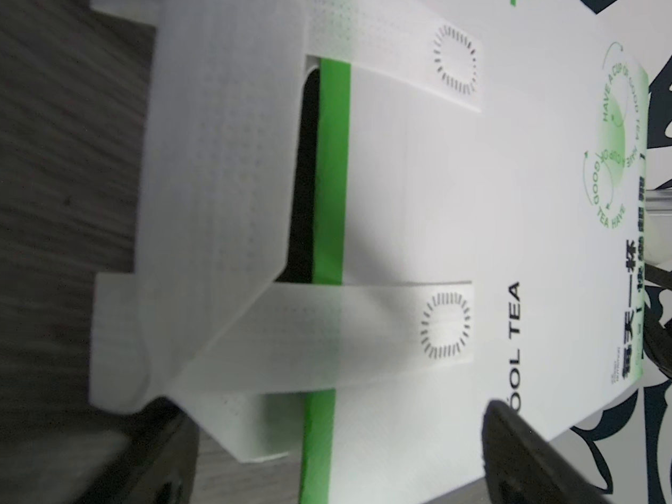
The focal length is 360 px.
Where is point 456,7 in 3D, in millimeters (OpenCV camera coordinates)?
(42, -81, 119)

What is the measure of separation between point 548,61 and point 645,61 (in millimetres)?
381

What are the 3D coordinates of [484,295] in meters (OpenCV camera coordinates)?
(0.056, 0.015, 0.137)

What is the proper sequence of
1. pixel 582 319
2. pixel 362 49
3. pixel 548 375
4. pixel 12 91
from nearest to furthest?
1. pixel 12 91
2. pixel 362 49
3. pixel 548 375
4. pixel 582 319

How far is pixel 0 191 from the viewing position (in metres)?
0.07

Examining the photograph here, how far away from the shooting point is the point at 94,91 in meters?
0.07

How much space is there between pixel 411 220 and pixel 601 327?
0.16 metres

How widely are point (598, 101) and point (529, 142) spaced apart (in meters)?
0.08

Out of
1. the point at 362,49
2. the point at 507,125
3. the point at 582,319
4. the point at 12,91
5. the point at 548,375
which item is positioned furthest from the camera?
the point at 582,319

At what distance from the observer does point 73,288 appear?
0.248 feet

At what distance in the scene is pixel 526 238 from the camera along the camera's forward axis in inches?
6.13

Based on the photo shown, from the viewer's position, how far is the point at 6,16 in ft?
0.21

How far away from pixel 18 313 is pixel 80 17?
0.190ft

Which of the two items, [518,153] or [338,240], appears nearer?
[338,240]

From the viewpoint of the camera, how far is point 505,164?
0.14 m

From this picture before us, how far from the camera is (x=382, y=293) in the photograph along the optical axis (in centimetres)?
10.3

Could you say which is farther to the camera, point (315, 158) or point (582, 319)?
point (582, 319)

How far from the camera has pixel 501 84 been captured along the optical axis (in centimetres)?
13.8

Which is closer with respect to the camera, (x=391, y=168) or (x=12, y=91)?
(x=12, y=91)

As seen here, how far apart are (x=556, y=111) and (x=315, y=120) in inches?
5.22

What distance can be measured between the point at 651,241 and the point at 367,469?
2.622 feet

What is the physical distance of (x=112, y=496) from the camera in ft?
0.22

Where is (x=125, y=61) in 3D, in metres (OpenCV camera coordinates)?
(-0.049, -0.042, 0.080)
